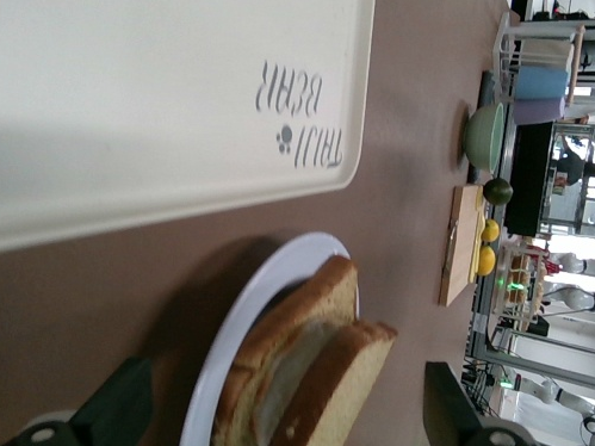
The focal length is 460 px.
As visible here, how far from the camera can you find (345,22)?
0.361 metres

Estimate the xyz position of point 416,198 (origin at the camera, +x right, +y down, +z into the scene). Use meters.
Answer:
(0.166, -0.034, 0.634)

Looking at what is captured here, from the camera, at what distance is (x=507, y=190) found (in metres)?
1.041

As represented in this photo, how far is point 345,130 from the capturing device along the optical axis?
393 mm

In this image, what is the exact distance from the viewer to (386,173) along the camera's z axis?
1.681 ft

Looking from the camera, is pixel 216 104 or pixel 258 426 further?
pixel 258 426

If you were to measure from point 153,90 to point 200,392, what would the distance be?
0.143 meters

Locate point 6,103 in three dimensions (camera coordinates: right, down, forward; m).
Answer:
(-0.097, -0.040, 0.157)

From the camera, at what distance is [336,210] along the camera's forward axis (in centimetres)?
40.8

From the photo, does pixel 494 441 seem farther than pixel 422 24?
No

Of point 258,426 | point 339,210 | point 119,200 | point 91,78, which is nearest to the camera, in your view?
point 91,78

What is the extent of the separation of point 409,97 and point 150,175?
401 mm

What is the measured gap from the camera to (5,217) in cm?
16.1

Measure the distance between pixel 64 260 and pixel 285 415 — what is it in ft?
0.450

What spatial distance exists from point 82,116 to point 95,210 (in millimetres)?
38

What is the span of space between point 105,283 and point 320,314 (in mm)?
146

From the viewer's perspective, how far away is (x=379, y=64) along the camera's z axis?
44.6 cm

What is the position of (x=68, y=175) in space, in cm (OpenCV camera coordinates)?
(-8.8, -1.8, 18.1)

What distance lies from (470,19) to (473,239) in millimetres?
503

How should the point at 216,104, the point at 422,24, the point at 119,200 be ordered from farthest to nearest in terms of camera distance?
the point at 422,24
the point at 216,104
the point at 119,200

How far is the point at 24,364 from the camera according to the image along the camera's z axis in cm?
18.0

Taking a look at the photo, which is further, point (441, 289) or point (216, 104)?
point (441, 289)

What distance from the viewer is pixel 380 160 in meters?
0.487
